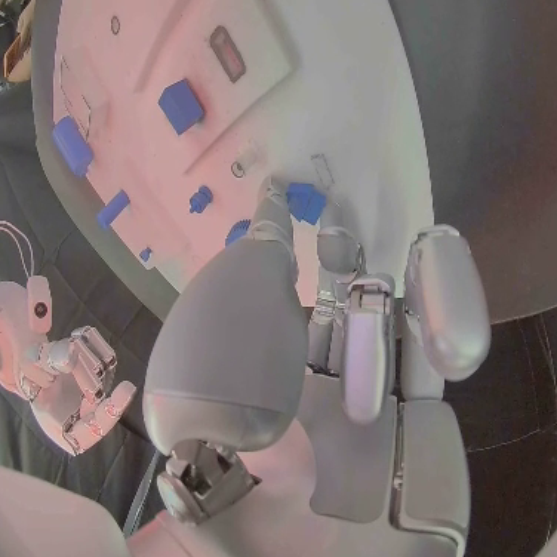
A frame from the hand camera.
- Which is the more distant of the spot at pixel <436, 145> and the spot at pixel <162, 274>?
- The spot at pixel <162, 274>
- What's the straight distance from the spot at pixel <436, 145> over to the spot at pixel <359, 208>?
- 5.9 centimeters
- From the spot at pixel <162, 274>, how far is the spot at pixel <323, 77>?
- 35.3 centimeters
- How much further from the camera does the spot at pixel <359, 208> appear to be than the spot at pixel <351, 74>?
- 4.7 centimeters
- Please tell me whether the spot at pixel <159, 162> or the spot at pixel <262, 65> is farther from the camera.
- The spot at pixel <159, 162>
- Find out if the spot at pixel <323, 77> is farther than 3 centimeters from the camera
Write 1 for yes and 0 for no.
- 1
